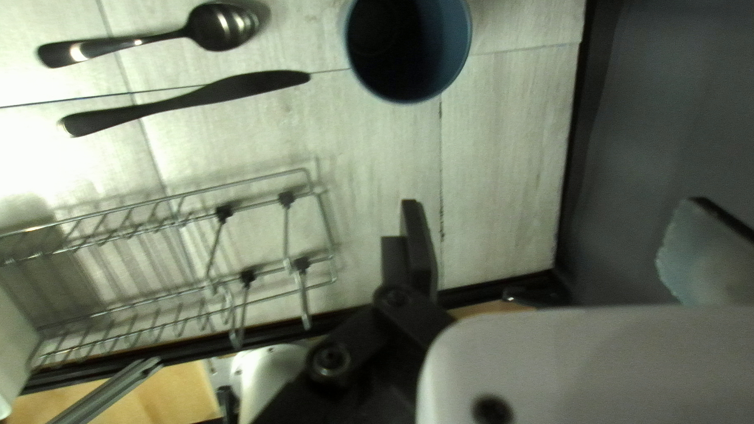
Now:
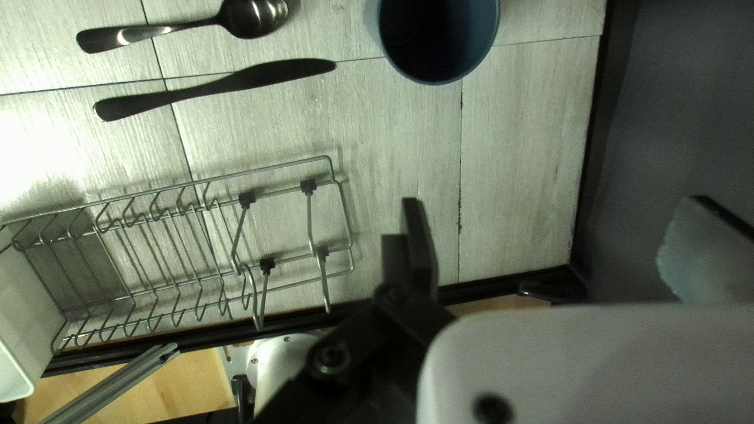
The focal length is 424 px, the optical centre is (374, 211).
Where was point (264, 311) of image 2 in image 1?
[246, 323]
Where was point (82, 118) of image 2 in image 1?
[48, 134]
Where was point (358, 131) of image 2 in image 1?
[335, 142]
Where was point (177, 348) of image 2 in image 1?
[159, 361]
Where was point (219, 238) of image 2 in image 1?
[197, 252]
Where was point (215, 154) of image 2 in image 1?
[188, 168]
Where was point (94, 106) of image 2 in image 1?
[59, 122]
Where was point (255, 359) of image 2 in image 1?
[239, 371]
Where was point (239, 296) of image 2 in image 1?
[220, 310]
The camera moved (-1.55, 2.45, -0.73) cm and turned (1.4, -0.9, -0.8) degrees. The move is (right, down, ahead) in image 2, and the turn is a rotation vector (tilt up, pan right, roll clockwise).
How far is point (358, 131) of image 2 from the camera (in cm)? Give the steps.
Match in image 1: (335, 142)
Lens distortion: small
Corrected for the turn = (335, 142) rotated by (-1.4, 0.9, 0.8) degrees = (343, 152)
Disparity in y = 152 - 131 = 21 px
Pixels from centre = 152 - 211 = -59 px
Depth = (focal length * move down - pixels from centre * move ahead) / disparity = (424 * 2.45 - (-59) * (-0.73)) / 21 = (1038.8 - 43.07) / 21 = 995.73 / 21 = 47.4 cm
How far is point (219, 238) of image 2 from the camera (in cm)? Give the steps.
Match in image 1: (197, 252)
Lens distortion: small
Corrected for the turn = (197, 252) rotated by (-1.4, 0.9, 0.8) degrees = (204, 260)
Disparity in y = 260 - 238 = 22 px
Pixels from centre = 260 - 211 = 49 px
Depth = (focal length * move down - pixels from centre * move ahead) / disparity = (424 * 2.45 - 49 * (-0.73)) / 22 = (1038.8 - (-35.77)) / 22 = 1074.57 / 22 = 48.8 cm
